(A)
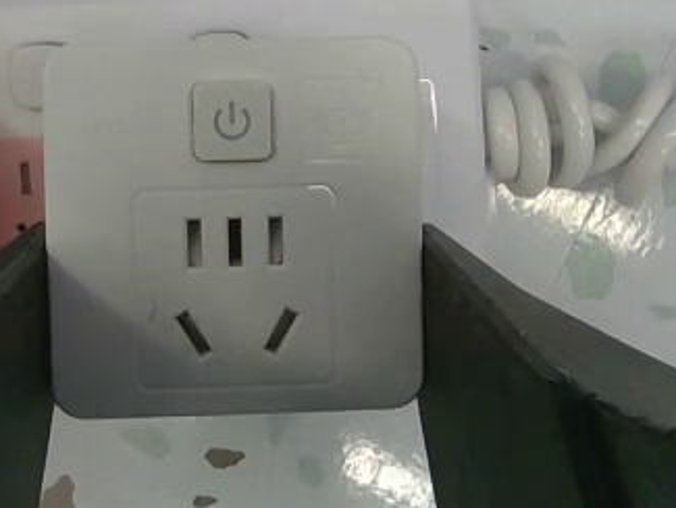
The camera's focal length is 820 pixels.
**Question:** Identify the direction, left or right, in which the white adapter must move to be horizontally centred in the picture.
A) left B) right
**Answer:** B

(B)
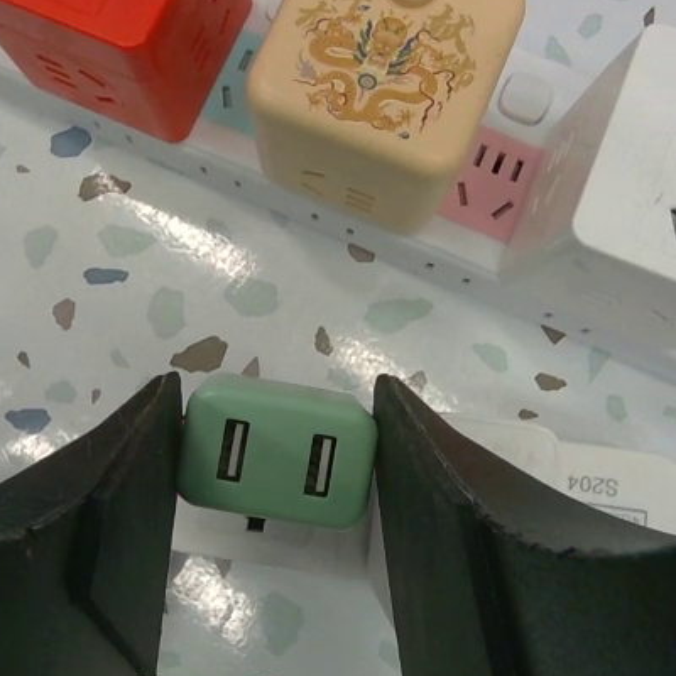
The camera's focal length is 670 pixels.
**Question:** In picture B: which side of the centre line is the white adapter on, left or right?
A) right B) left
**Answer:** A

